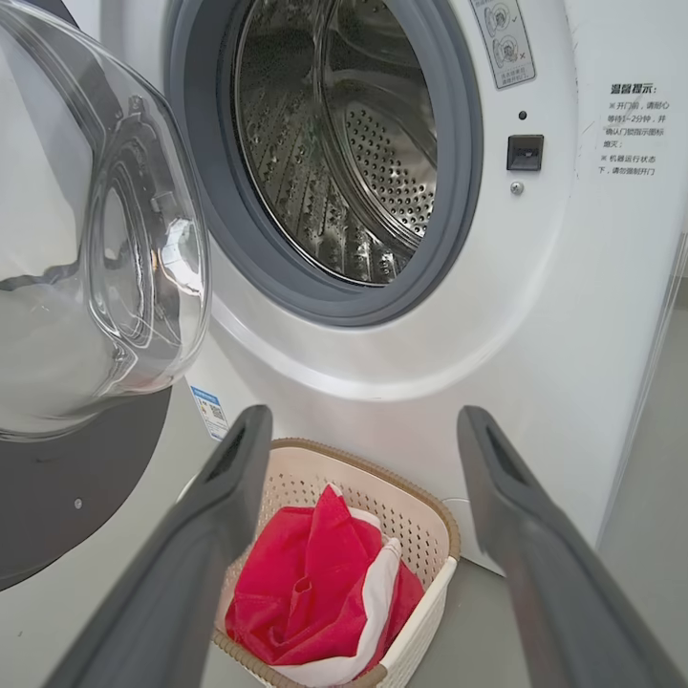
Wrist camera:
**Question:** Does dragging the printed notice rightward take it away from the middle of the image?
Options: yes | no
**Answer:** yes

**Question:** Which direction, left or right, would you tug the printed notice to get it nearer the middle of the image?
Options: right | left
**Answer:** left

